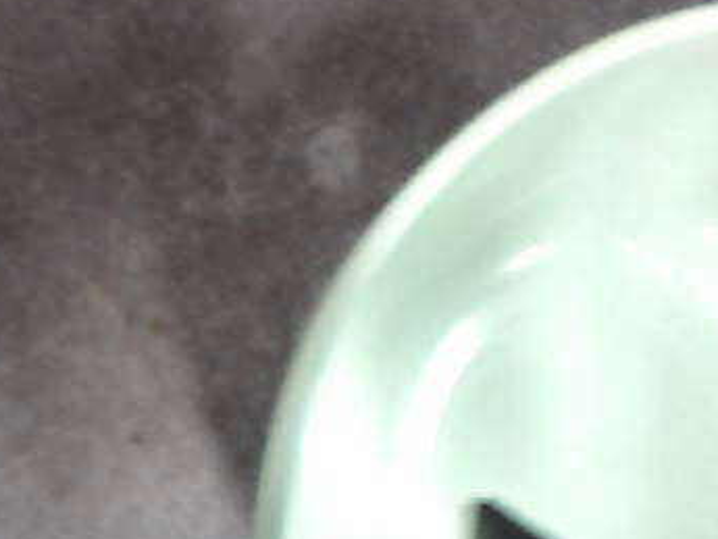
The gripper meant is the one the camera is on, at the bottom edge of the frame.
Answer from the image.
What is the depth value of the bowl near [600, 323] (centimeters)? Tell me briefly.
Looks like 15.6 centimeters.
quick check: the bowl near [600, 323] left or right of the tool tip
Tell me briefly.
Right, no doubt.
